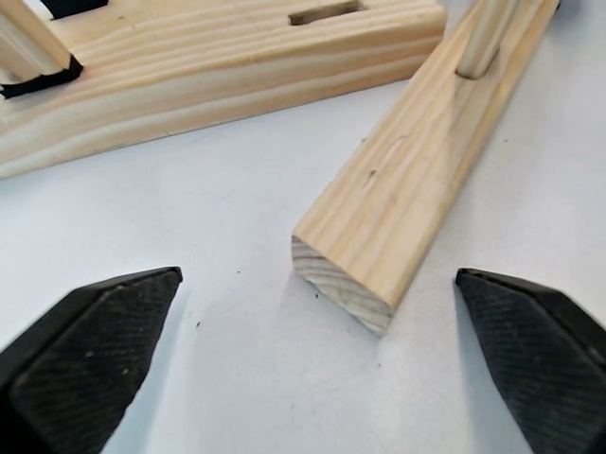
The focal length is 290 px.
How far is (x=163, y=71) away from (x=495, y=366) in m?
0.170

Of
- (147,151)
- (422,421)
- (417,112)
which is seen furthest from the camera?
(147,151)

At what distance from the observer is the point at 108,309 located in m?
0.065

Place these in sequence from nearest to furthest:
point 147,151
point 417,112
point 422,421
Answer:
point 422,421, point 417,112, point 147,151

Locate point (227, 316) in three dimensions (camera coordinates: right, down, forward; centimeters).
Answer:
(-3.0, 2.3, 10.0)

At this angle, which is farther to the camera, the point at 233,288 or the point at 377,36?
the point at 377,36

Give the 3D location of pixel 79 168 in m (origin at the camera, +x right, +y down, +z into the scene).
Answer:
(-0.118, -0.041, 0.145)

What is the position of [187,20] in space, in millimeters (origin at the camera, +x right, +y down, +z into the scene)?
(-67, -123, 153)

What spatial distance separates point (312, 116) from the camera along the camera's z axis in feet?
0.494

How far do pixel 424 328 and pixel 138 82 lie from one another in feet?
0.519

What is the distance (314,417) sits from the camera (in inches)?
3.27

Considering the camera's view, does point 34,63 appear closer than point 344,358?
No

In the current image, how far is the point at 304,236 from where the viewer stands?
88mm

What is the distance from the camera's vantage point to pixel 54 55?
0.409 ft

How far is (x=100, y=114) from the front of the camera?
135 millimetres

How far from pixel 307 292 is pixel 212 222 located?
0.170 ft

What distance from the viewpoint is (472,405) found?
0.083 m

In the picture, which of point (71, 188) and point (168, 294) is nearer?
point (168, 294)

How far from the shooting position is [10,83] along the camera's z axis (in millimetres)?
128

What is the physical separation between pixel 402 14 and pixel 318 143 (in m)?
0.074

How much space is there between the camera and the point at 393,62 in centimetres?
15.1

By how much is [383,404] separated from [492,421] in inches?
1.19

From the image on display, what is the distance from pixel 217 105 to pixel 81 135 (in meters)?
0.067
